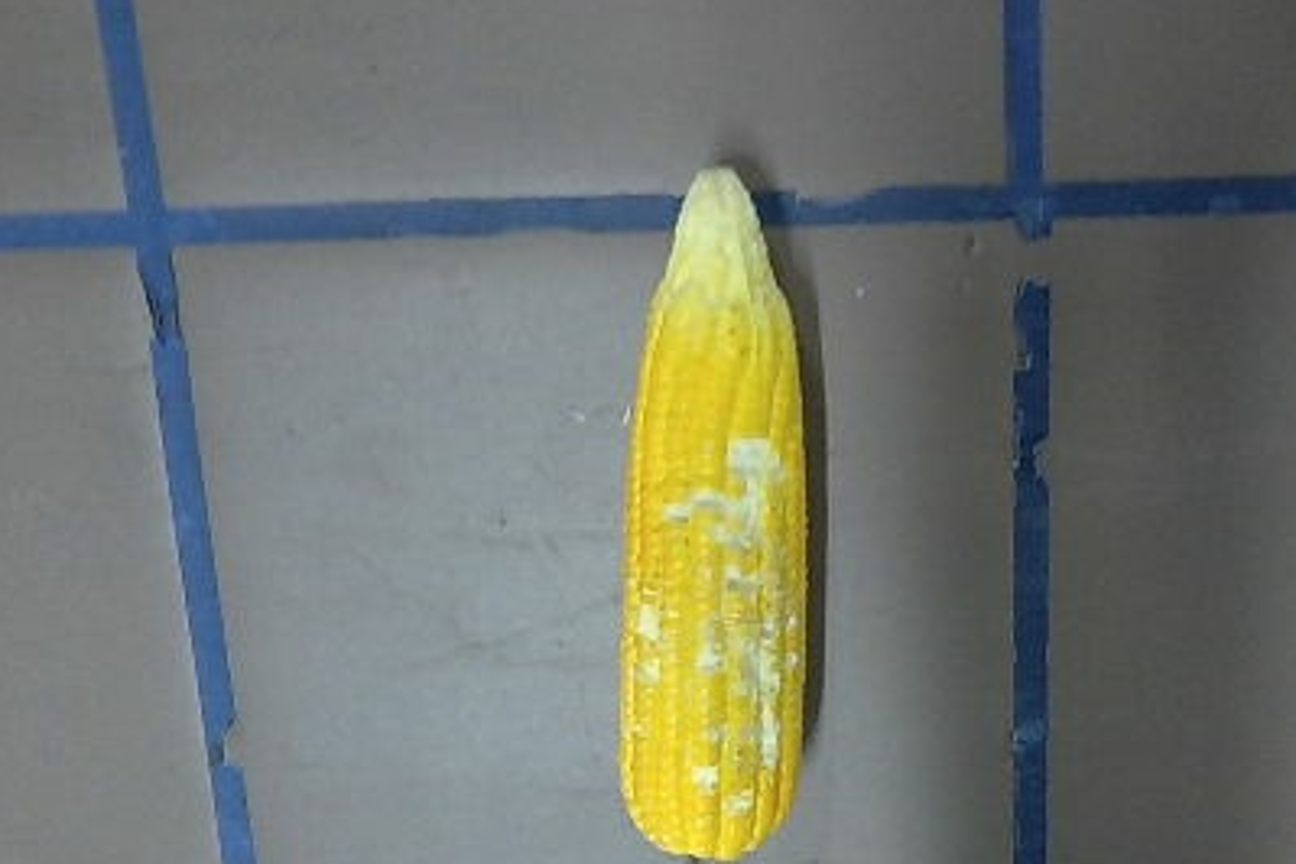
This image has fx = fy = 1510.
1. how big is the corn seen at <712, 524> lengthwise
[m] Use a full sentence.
The estimated length of the corn seen at <712, 524> is 0.181 m.
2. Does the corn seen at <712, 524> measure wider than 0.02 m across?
yep
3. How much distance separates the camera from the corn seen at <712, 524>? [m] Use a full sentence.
The distance from the camera to the corn seen at <712, 524> is 0.382 m.
